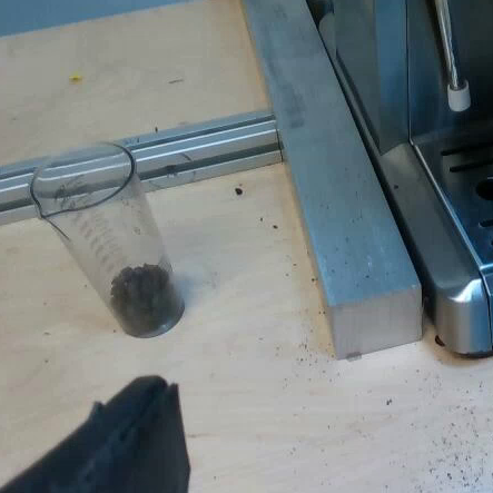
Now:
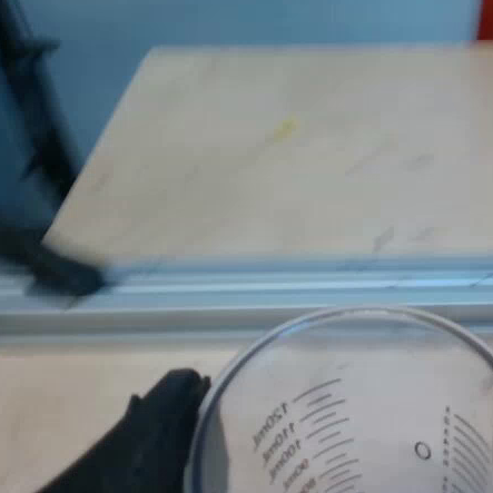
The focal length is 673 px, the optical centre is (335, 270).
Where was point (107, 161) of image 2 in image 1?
out of view
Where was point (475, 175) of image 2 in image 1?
[189, 106]
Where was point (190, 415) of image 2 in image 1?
on the gripper
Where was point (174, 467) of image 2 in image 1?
on the gripper
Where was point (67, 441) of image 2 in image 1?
out of view
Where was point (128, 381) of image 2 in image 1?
out of view
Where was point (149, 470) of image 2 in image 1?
on the gripper
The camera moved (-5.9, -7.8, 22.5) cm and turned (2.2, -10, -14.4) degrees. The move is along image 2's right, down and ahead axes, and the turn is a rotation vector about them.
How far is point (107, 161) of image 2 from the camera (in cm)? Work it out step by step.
Same point in image 1: out of view, so can't triangulate
Depth ~ 37.2 cm
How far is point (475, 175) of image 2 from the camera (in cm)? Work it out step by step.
Same point in image 1: (189, 106)
Lens distortion: small
With the camera's turn undone = (189, 106) rotated by (-2.2, 10, 14.4) degrees = (349, 120)
Parallax in x = 349 - 475 = -126 px
Pixels from centre = 349 - 335 = 14 px
Depth = (focal length * move right - pixels from centre * move ahead) / parallax = (673 * (-5.9) - 14 * 22.5) / (-126) = (-3970.7 - 315) / (-126) = -4285.7 / (-126) = 34.0 cm
